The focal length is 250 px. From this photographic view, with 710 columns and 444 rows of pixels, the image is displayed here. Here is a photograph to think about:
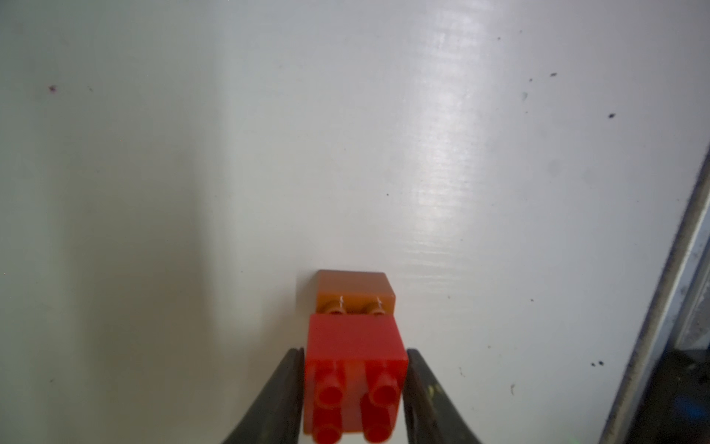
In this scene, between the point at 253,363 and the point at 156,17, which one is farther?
the point at 253,363

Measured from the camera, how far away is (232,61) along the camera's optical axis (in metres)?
0.089

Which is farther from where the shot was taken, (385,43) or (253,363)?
(253,363)

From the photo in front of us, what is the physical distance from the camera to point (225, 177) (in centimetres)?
9.8

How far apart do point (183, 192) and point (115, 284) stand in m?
0.049

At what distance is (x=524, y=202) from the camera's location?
0.378 feet

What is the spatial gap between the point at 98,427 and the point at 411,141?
193 millimetres

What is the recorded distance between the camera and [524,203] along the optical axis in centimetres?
11.5

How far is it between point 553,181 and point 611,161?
2.9 centimetres

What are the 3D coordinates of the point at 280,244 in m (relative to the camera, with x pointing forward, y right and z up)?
(0.107, -0.032, -0.009)

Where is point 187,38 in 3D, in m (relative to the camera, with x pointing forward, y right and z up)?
(0.086, -0.058, 0.060)

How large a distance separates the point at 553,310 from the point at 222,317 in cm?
16.7

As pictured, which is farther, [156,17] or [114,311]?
[114,311]

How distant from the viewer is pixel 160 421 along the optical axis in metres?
0.121

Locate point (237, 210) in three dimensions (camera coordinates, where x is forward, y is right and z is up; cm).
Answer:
(10.2, -4.8, 0.5)

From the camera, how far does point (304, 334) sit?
0.390ft

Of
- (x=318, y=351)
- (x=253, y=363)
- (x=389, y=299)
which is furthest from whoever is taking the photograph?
(x=253, y=363)

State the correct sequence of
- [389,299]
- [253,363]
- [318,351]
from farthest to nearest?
[253,363]
[389,299]
[318,351]

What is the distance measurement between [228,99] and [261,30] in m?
0.026

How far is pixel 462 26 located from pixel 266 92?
0.257ft

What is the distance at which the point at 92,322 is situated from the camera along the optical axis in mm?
106

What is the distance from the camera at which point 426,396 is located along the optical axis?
69 mm

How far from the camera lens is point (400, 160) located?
0.342ft
